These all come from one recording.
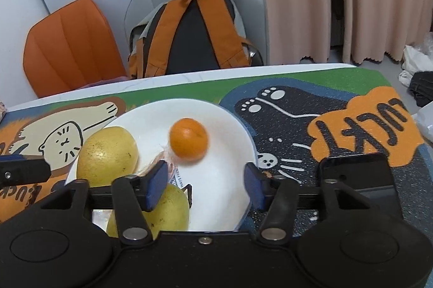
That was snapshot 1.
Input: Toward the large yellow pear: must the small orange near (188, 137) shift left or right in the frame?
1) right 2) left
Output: 2
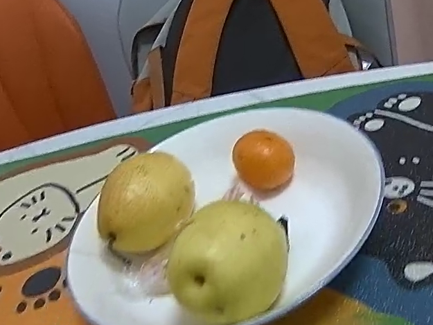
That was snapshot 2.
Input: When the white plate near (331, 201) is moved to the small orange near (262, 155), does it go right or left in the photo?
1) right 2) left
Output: 2
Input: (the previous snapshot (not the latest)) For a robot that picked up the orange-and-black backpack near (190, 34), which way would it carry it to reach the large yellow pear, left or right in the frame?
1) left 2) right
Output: 1
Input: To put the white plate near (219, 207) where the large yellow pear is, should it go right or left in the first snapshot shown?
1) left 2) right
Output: 1
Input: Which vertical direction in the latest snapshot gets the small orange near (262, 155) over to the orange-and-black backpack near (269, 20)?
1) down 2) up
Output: 2
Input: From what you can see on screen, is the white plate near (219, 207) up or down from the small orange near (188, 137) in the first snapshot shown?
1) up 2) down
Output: 2
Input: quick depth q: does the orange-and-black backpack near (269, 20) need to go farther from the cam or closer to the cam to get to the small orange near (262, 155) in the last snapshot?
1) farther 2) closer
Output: 2
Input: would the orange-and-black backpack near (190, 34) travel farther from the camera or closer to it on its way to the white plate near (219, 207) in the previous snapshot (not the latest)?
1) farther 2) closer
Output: 2
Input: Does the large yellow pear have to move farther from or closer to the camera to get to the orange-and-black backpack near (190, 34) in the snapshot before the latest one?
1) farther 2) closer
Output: 1
